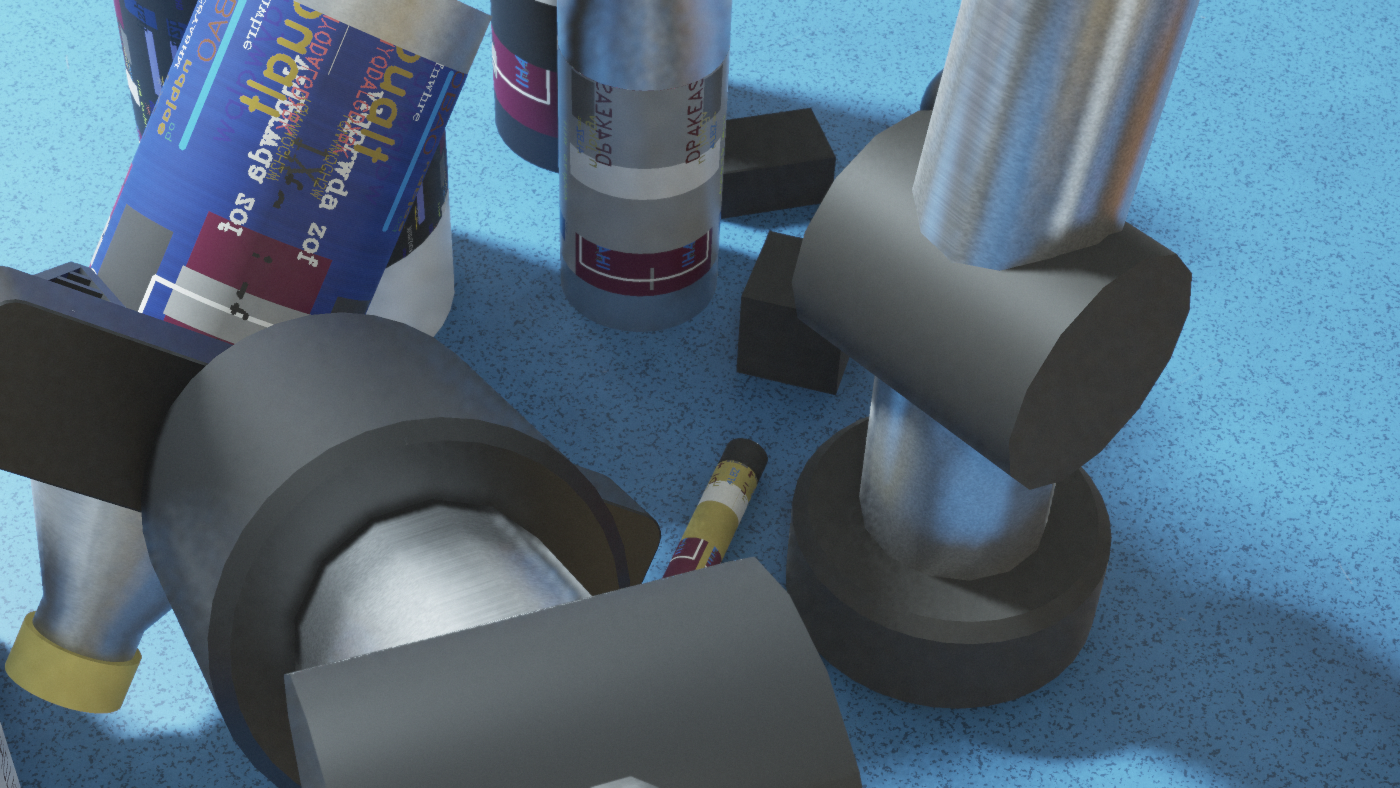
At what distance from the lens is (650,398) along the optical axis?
2.166 ft

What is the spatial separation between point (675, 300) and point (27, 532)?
202mm

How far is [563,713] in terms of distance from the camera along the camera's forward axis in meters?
0.279

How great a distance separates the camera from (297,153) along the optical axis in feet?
1.632

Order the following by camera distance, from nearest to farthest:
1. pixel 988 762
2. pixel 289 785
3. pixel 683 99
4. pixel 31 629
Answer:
pixel 289 785, pixel 31 629, pixel 988 762, pixel 683 99

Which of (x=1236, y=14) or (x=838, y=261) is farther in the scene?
(x=1236, y=14)

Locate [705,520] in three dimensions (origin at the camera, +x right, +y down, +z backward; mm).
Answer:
(2, 35, -609)

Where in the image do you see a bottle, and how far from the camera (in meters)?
(240, 248), 0.499 meters

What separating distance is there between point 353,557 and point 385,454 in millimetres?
17

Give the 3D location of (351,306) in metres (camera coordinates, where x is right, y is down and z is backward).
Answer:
(-0.082, -0.021, -0.521)

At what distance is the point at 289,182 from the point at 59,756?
169 millimetres

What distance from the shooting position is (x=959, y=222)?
0.496 metres

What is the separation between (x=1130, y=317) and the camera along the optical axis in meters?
0.508

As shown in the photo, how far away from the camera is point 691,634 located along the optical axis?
0.288 metres

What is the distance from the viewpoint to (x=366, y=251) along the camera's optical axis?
516mm

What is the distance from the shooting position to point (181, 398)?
0.406 metres

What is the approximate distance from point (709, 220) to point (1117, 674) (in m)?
0.183

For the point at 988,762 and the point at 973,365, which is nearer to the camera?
the point at 973,365
